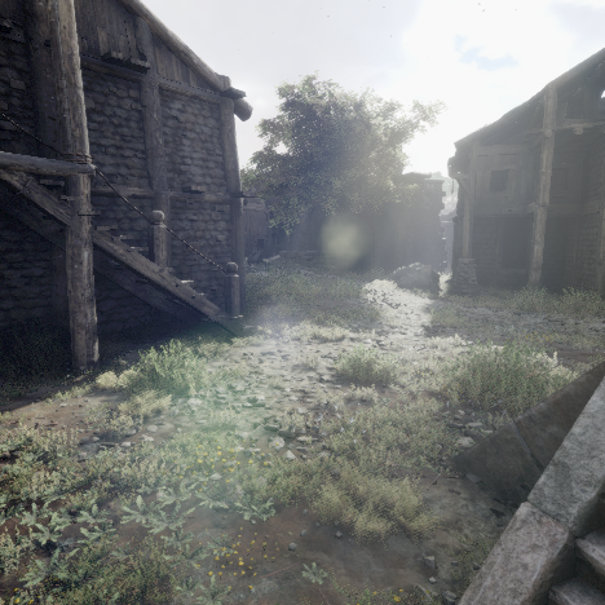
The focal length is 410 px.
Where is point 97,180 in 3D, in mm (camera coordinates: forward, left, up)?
(9780, 4823, 2904)

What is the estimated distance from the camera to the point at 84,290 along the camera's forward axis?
7.68m

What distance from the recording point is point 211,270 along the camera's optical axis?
12.3m

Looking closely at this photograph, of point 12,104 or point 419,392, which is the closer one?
point 419,392

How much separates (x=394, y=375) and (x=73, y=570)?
540 centimetres

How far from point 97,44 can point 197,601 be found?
11210 mm

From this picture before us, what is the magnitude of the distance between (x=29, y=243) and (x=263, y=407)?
652 cm

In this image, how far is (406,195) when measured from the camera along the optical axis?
1016 inches

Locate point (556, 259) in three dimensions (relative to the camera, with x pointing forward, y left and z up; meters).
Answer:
(19.96, -12.56, 2.17)

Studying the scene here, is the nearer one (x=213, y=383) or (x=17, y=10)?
(x=213, y=383)

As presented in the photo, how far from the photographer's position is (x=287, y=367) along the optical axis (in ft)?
26.5

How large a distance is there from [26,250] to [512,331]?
1166 cm

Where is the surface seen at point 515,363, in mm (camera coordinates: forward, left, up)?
(6547, -3395, -965)

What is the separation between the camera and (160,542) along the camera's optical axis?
11.5ft

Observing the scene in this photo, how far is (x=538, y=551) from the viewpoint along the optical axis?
8.10 ft

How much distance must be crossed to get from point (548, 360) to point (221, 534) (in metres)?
7.49

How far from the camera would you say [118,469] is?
4.40 metres

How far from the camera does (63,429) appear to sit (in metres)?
5.56

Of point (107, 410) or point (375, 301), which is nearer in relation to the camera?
point (107, 410)

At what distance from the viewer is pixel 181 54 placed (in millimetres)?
10925

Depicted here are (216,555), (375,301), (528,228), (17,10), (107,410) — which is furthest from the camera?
(528,228)

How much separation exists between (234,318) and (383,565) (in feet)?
24.4

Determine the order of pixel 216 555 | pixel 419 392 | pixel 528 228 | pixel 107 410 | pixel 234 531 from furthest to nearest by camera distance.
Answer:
1. pixel 528 228
2. pixel 419 392
3. pixel 107 410
4. pixel 234 531
5. pixel 216 555
